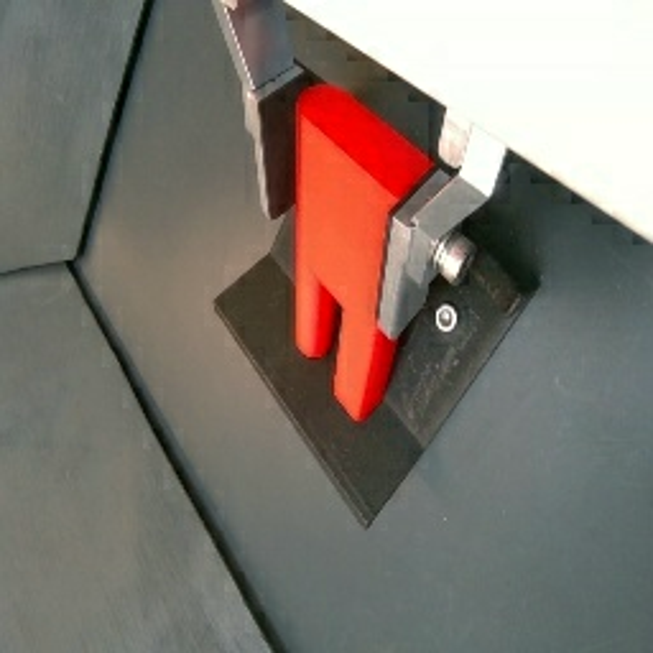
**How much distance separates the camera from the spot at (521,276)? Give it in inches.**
6.7 inches

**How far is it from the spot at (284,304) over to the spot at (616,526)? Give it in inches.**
6.6 inches

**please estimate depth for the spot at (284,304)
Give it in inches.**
8.7 inches

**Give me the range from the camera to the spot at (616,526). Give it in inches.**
6.3 inches

